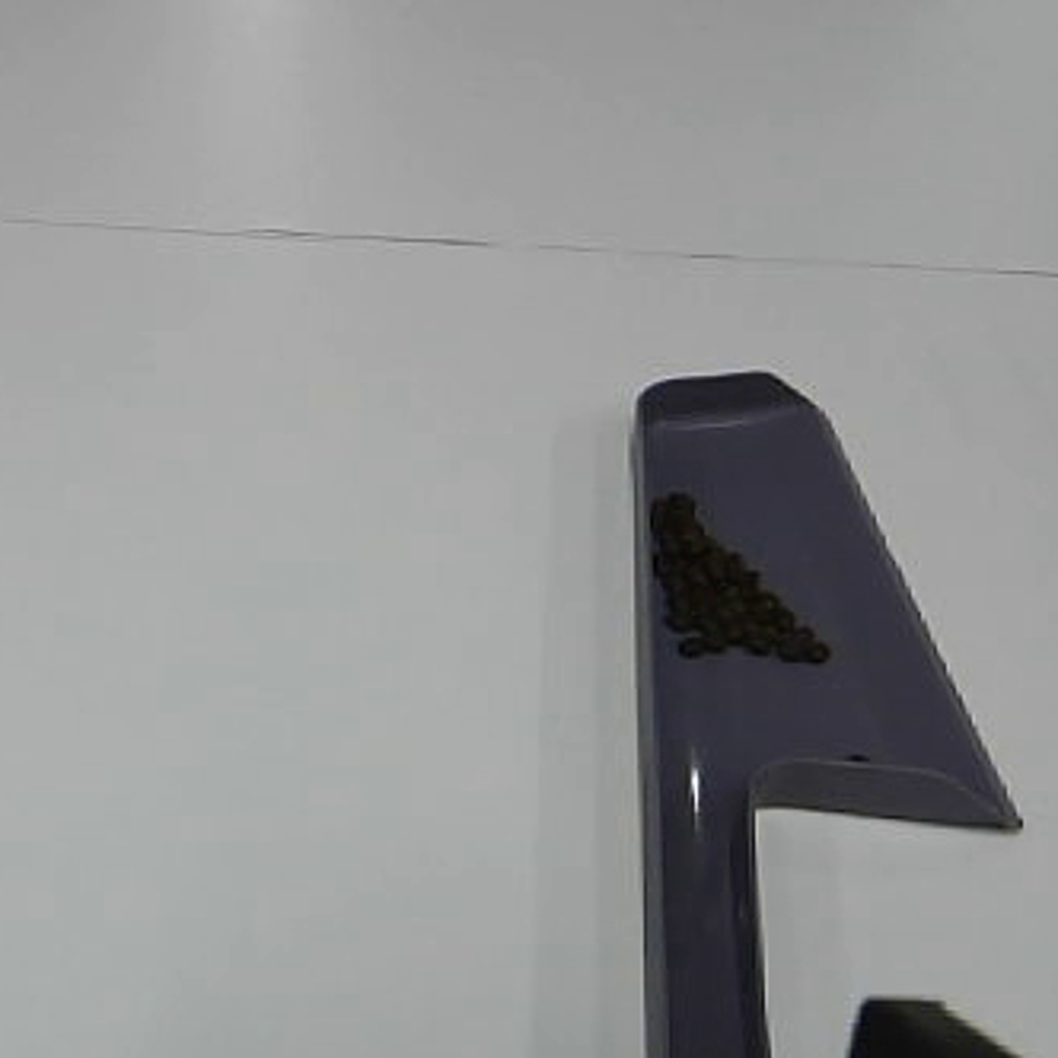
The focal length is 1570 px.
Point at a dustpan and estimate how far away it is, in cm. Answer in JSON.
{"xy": [721, 922], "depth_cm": 42.8}
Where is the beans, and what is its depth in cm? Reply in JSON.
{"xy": [721, 591], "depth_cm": 51.5}
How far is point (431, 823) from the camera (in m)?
0.459
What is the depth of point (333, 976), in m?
0.424
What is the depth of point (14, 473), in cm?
54.7
